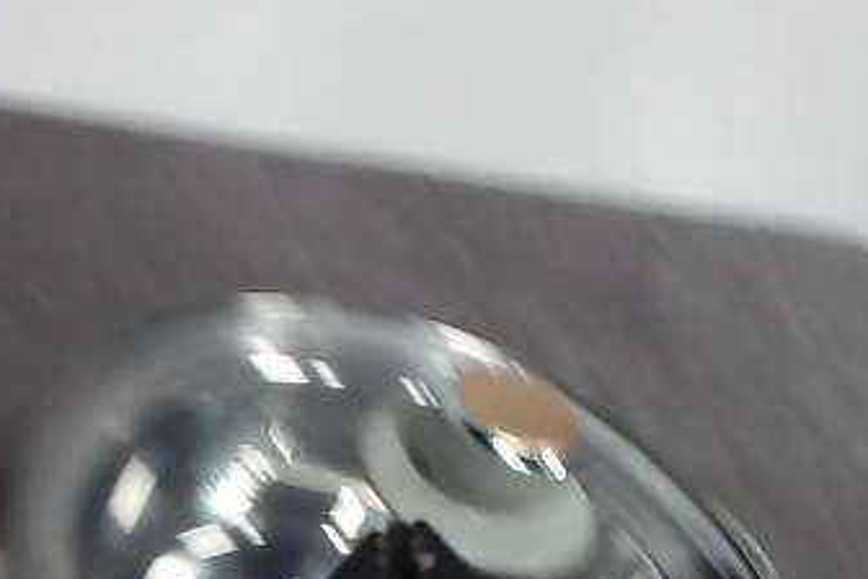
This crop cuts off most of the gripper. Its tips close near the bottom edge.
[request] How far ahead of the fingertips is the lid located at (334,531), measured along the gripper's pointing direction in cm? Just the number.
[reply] 22.5
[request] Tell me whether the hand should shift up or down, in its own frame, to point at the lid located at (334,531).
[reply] down
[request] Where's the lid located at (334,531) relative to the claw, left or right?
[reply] left
